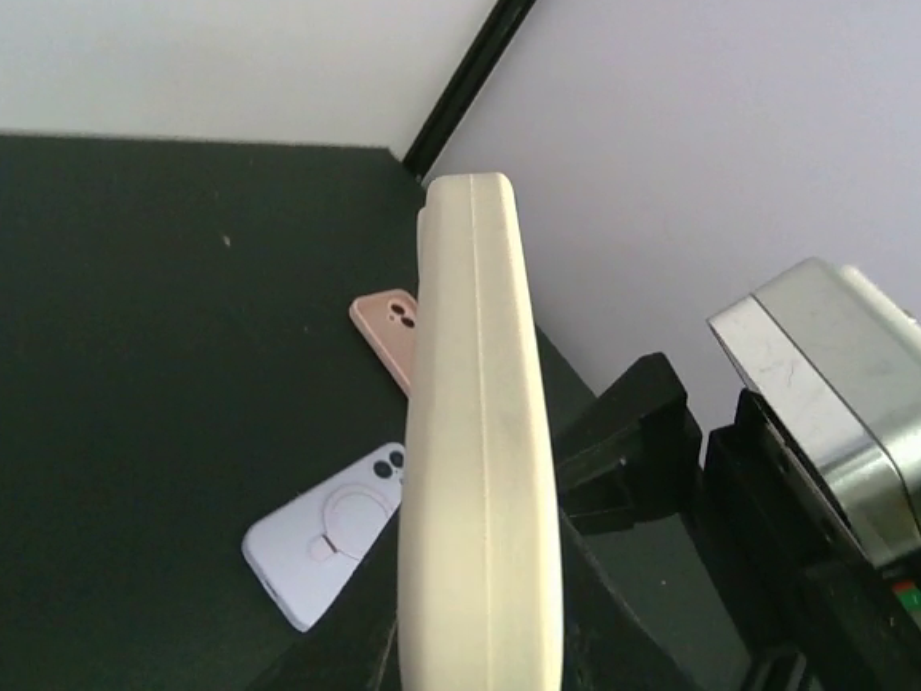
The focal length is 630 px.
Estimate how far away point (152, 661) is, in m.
0.325
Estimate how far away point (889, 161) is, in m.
0.562
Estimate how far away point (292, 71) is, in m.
0.650
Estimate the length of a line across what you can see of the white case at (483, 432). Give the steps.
True size ≈ 1.5 cm
Endpoints: (407, 434), (548, 431)
Size in pixels = √((548 − 407)² + (434 − 431)²) = 141 px
